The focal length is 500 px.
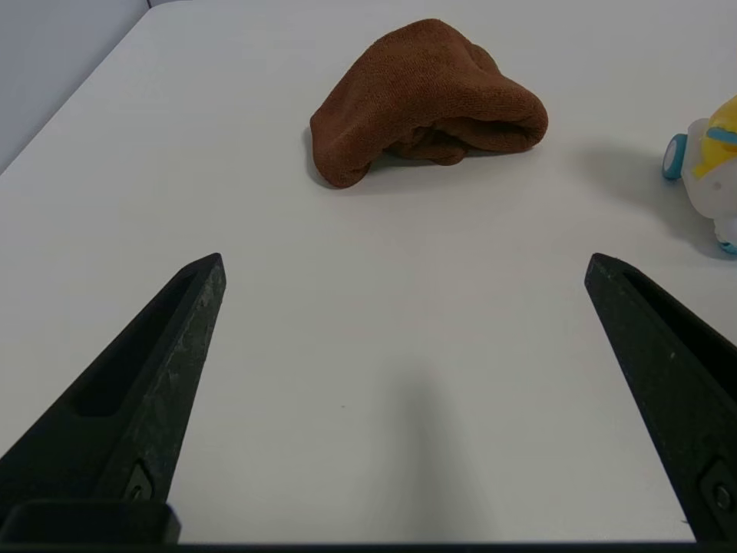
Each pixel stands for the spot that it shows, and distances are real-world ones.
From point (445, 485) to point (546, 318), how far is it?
0.296 ft

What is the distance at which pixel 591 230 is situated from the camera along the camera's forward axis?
262 mm

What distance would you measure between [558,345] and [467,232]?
8.0cm

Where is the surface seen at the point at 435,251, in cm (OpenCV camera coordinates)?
(3.4, -1.3, 25.3)

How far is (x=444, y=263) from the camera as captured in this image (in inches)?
9.76

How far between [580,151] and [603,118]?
0.05 m

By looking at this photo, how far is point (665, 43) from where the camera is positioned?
0.43m

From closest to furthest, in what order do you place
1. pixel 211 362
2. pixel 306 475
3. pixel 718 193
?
pixel 306 475 < pixel 211 362 < pixel 718 193

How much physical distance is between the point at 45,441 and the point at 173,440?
0.073ft

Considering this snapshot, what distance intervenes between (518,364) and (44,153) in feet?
1.11

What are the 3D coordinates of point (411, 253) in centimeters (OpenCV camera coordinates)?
(2.2, -1.2, 25.4)

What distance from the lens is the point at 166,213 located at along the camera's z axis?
0.935 feet

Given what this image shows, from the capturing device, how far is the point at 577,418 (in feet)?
0.61

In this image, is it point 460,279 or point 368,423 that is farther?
point 460,279

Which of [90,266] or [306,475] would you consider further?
[90,266]

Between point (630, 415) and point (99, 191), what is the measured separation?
309 mm

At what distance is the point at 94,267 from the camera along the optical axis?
0.837ft

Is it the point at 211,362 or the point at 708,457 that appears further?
the point at 211,362

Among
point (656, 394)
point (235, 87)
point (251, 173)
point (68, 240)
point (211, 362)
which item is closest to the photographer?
point (656, 394)

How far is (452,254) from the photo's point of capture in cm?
25.2

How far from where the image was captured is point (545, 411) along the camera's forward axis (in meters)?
0.19

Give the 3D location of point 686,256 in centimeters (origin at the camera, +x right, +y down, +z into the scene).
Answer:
(15.8, -1.0, 24.5)

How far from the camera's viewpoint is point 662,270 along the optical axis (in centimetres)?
23.9
